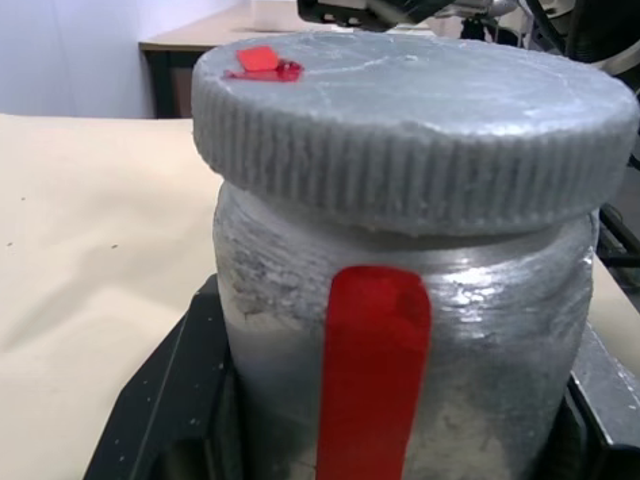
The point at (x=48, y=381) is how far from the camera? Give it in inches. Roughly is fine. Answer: 12
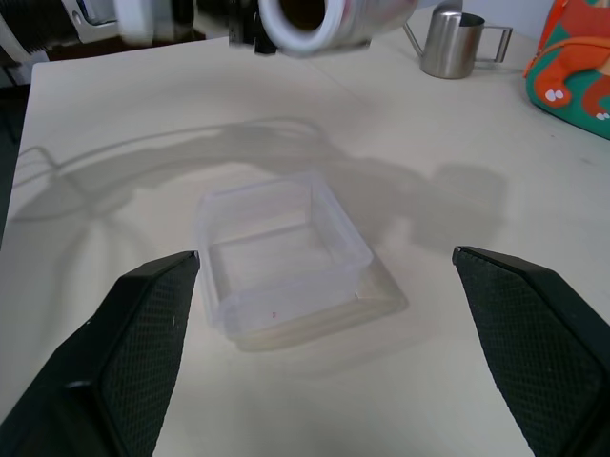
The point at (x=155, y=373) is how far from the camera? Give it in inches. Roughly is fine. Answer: 3
